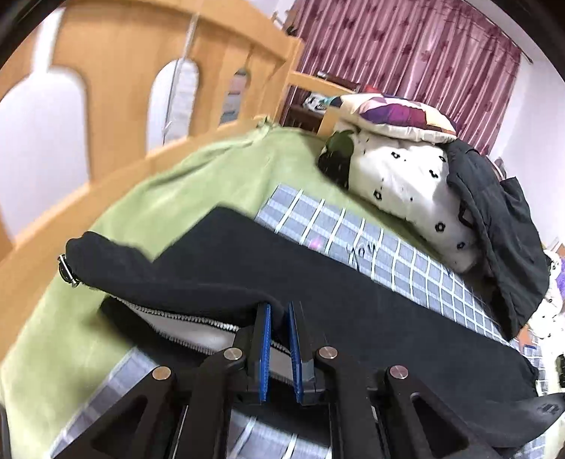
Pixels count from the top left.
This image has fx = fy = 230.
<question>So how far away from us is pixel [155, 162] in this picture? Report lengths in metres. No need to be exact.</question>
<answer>0.34 m</answer>
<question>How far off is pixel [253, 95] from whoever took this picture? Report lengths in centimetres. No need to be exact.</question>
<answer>63 cm</answer>
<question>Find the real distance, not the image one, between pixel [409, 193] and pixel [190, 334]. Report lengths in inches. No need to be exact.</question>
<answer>19 in</answer>
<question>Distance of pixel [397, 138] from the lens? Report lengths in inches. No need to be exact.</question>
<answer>20 in</answer>
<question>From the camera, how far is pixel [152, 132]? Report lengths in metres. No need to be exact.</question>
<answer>0.31 m</answer>
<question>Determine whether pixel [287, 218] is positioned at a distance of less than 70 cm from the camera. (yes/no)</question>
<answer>yes</answer>
